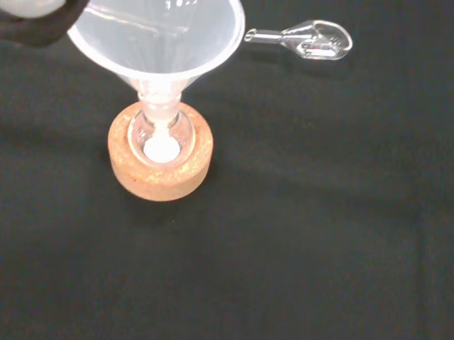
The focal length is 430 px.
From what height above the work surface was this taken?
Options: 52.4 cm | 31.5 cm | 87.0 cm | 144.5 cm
31.5 cm
